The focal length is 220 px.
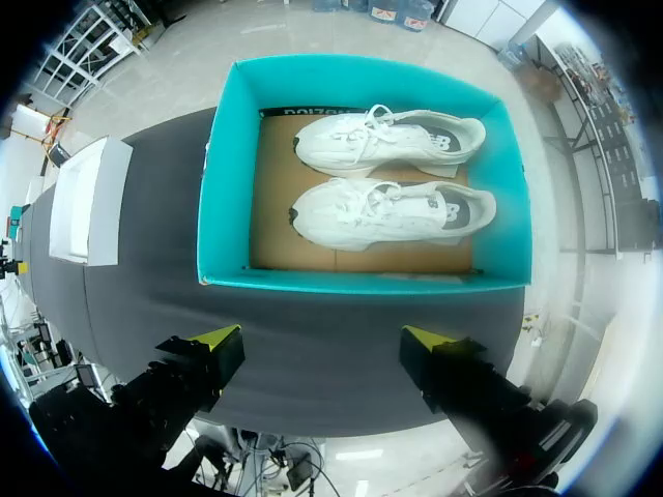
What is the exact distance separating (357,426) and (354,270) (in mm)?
342

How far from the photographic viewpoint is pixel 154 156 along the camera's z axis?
343mm

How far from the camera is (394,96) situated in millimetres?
259

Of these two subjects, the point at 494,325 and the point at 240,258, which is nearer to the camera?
the point at 240,258

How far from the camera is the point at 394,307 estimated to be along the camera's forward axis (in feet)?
1.132

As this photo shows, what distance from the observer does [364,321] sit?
34.6 cm

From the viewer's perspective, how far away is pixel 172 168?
344mm

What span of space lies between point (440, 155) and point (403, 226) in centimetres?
12.4

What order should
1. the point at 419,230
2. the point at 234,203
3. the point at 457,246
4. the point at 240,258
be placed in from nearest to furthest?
the point at 419,230 → the point at 234,203 → the point at 240,258 → the point at 457,246

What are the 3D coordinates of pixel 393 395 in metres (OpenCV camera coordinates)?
(0.136, 0.284, 0.349)

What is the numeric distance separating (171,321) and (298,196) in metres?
0.352

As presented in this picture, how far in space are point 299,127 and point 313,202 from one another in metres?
0.161

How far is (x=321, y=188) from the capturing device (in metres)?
0.284

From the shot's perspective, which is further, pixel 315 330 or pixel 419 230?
pixel 315 330

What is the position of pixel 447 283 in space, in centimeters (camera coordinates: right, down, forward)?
(14.2, 3.7, 22.4)

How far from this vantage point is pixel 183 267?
1.134 ft

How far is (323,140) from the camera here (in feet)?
0.908

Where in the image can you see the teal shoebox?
(363, 276)
